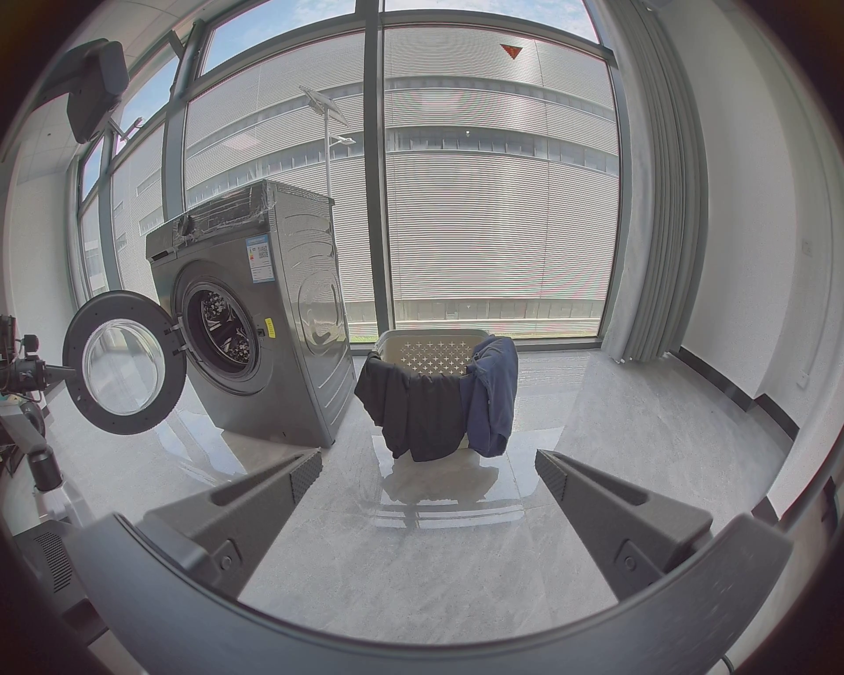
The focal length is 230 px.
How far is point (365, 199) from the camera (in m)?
1.045
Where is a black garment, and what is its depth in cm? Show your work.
Pixel: (417, 411)
Opposite edges: (357, 397), (464, 428)
Size in pixels = √((464 - 357)² + (428 - 397)²) = 111 px
True size ≈ 31.8 cm
Depth = focal length · true size / size in pixels = 230 · 31.8 / 111 = 65.9 cm
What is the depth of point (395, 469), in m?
0.674
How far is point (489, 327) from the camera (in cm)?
141.1
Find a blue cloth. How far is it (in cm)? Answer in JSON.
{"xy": [488, 385], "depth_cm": 54.9}
